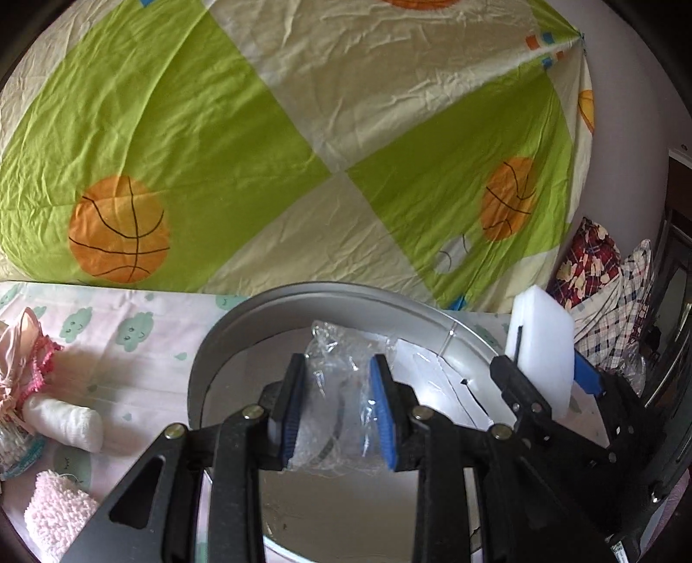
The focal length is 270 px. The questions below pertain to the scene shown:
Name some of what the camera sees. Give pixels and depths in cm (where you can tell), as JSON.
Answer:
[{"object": "clear crumpled plastic bag", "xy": [335, 390]}, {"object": "sponge", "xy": [543, 342], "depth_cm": 13.1}, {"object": "open round metal tin", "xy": [242, 316], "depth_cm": 21.2}, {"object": "white rolled sock", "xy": [65, 422]}, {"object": "cloud-print cloth", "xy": [130, 329], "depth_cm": 22.5}]

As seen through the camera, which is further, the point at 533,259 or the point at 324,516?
the point at 533,259

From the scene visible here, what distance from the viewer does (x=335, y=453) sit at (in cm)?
10.4

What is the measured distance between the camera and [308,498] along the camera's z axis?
0.445 ft

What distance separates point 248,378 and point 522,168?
0.488 m

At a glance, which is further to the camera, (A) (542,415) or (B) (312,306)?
(B) (312,306)

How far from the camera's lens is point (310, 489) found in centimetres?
14.1

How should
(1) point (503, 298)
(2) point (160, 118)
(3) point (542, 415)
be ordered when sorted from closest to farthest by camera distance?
(3) point (542, 415) < (2) point (160, 118) < (1) point (503, 298)

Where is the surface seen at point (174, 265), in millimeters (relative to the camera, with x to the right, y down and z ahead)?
(-200, -37, 276)

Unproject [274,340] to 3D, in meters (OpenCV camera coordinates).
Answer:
(-0.066, 0.045, 0.265)

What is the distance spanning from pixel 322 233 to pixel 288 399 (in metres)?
0.258

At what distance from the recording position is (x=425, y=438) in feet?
0.219

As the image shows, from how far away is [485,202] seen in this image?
346mm

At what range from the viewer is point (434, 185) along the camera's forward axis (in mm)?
319

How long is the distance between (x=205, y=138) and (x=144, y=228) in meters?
0.118

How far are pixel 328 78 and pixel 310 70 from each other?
0.067 ft

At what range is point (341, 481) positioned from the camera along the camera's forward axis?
15.0cm

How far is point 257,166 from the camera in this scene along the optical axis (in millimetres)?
232
